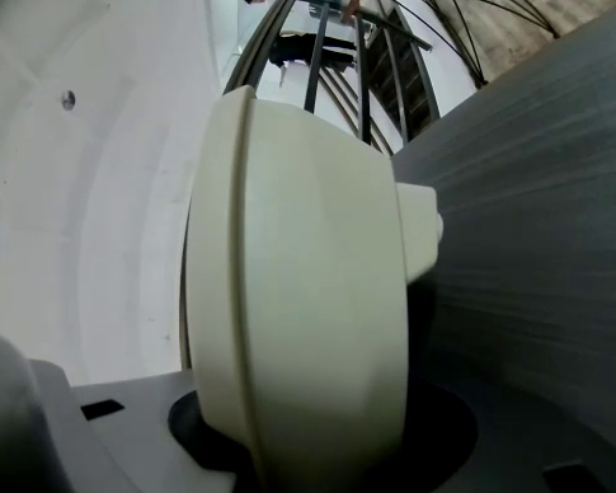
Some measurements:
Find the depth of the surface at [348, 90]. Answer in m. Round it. 2.33 m
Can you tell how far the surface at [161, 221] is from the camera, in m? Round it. 4.04 m
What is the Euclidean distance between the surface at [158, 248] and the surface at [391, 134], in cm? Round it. 527 cm
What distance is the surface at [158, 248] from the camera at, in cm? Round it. 399 cm
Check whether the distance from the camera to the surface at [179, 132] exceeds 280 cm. Yes
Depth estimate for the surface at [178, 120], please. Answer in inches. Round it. 135 in
